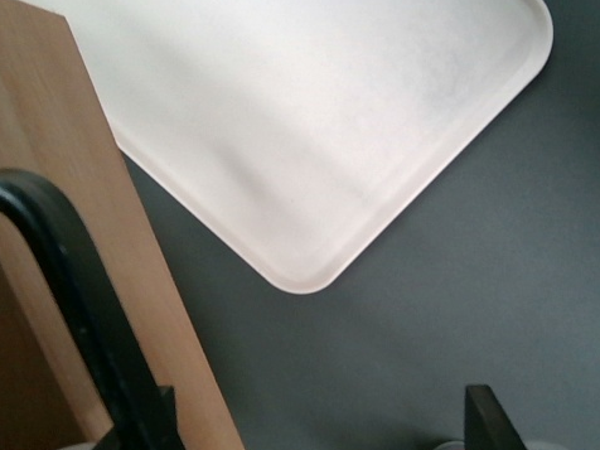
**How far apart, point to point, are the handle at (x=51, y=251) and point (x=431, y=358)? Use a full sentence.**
A straight line from the handle at (x=51, y=251) to point (x=431, y=358) would be 33.1 cm long.

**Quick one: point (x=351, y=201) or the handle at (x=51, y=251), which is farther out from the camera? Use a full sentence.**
In terms of distance to the camera, between the handle at (x=51, y=251) and point (x=351, y=201) the larger belongs to point (x=351, y=201).

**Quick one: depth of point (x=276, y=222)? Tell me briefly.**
Point (x=276, y=222) is at a depth of 37.0 cm.

